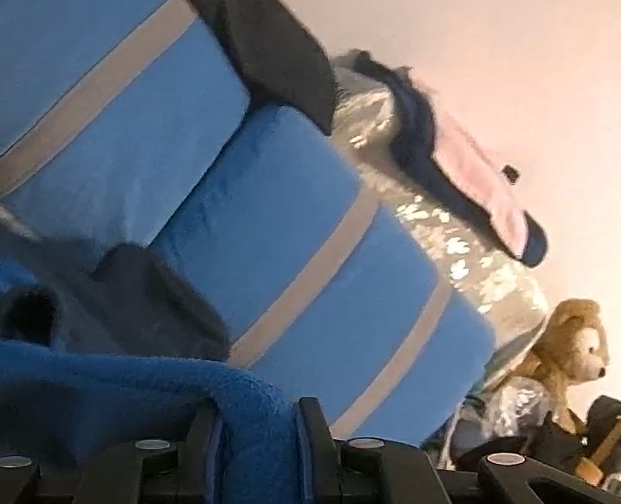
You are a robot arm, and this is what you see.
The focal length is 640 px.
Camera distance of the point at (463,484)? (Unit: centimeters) about 9.5 centimeters
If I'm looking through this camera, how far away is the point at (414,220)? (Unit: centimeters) about 98.5 centimeters
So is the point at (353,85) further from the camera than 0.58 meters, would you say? yes
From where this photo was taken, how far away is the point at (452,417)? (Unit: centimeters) about 100.0 centimeters
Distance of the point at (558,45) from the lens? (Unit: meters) about 1.171 meters
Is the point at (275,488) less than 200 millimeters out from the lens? yes
